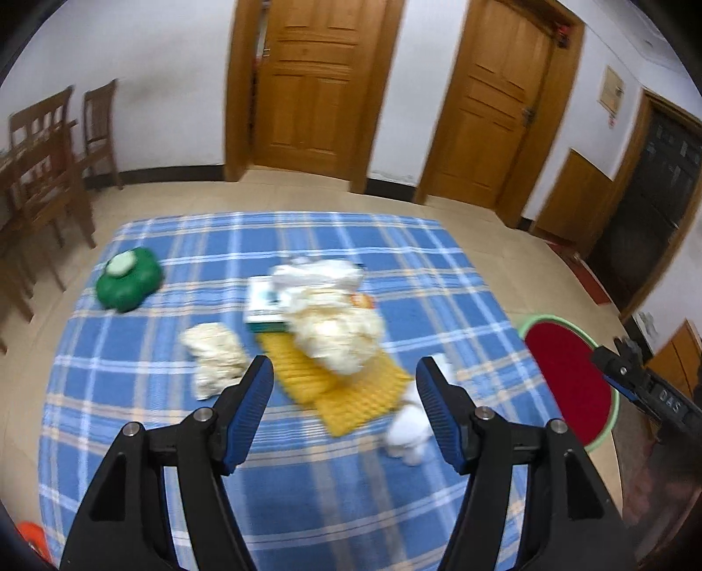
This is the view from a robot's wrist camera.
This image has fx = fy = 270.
The z-distance from the camera to the surface at (394, 518) is 0.144 meters.
Between the surface at (283, 80) and the surface at (152, 325), the nearer to the camera turns out to be the surface at (152, 325).
distance from the surface at (422, 106) to the surface at (136, 244) is roughly 1.666 meters
